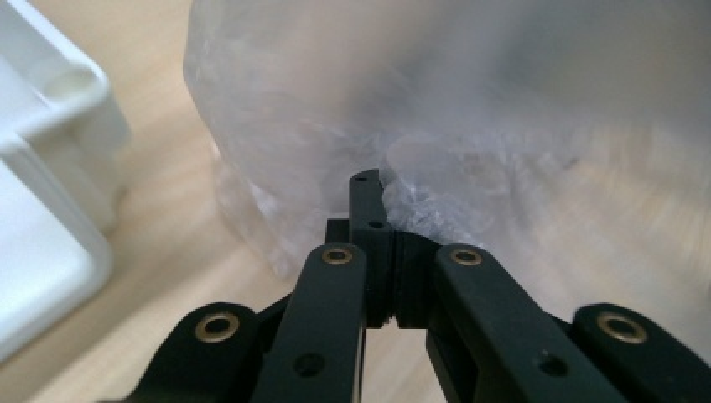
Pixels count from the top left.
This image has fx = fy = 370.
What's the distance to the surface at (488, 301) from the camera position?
It's 0.063 meters away.

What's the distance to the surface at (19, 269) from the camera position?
It's 0.154 meters away.

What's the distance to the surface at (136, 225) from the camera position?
It's 0.172 meters away.

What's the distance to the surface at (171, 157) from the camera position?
It's 0.193 meters away.

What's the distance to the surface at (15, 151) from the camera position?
It's 0.097 meters away.

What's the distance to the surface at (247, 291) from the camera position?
It's 0.167 meters away.

